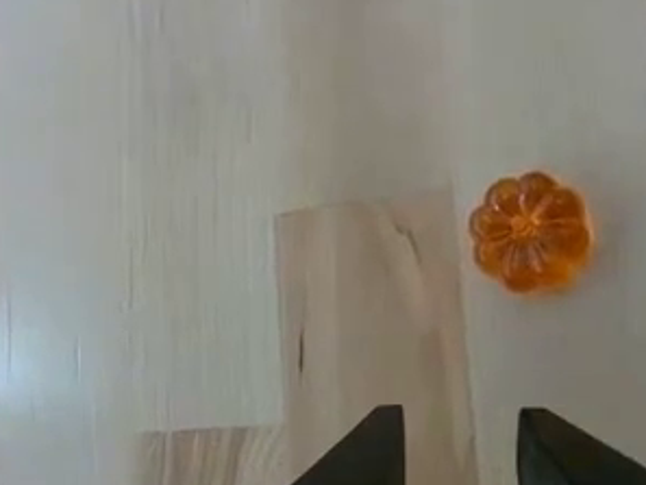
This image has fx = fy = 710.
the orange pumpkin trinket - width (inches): 0.9
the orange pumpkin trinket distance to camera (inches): 5.3
